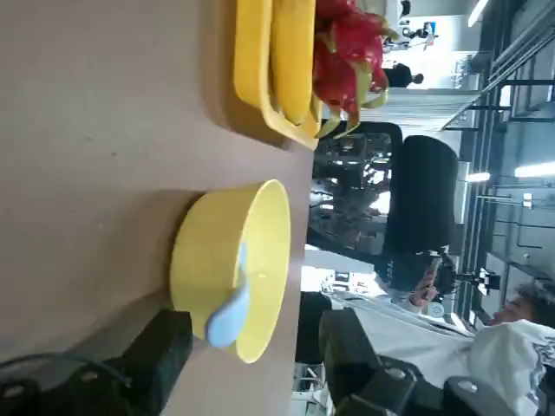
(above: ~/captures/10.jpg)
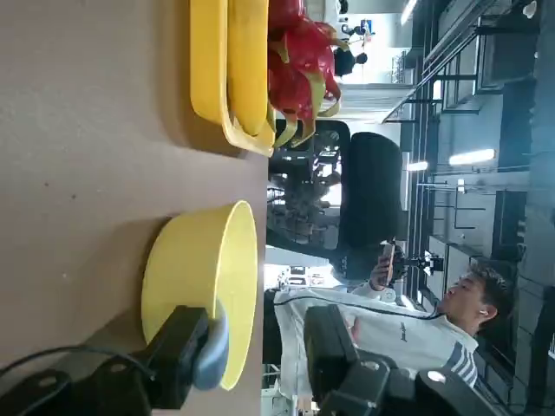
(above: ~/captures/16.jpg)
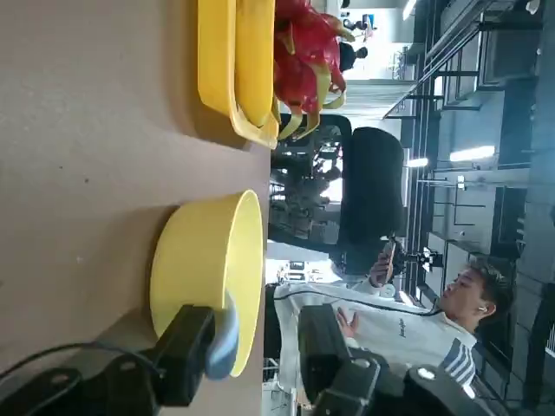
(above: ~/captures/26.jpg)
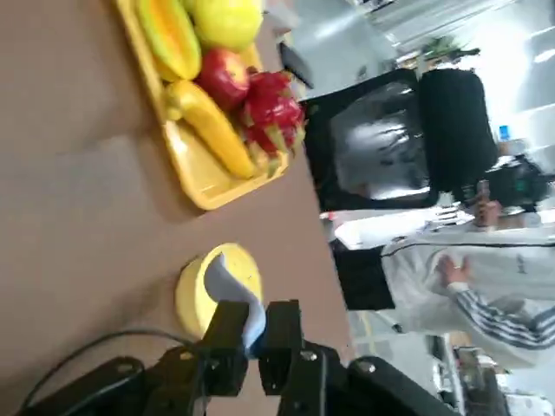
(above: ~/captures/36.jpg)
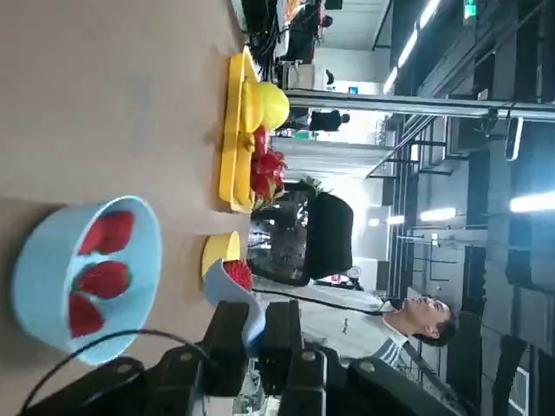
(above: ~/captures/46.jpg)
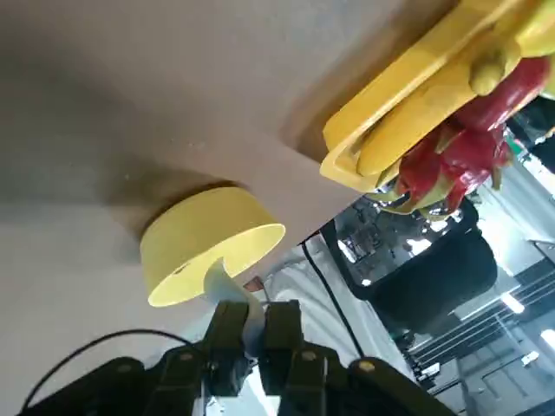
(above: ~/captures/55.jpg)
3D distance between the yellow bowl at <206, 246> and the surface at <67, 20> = 13.7 cm
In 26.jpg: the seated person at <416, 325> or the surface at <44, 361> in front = the surface at <44, 361>
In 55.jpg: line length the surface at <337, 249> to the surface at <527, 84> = 92.7 cm
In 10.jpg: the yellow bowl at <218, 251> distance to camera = 17.5 cm
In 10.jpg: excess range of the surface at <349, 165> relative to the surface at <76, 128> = 106.4 cm
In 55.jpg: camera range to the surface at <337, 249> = 116.2 cm
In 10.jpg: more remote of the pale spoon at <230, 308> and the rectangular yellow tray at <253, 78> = the rectangular yellow tray
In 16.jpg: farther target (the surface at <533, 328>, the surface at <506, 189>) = the surface at <506, 189>
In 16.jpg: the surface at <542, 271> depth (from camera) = 360.3 cm
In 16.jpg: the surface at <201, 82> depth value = 23.4 cm
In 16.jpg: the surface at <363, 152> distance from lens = 118.5 cm
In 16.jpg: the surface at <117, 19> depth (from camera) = 15.7 cm
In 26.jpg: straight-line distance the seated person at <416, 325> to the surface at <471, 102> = 564.4 cm
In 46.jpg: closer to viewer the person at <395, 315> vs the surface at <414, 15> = the person at <395, 315>
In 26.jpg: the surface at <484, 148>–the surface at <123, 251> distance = 467.7 cm
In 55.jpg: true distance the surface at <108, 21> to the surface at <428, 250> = 117.4 cm
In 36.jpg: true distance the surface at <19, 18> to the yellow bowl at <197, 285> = 29.3 cm
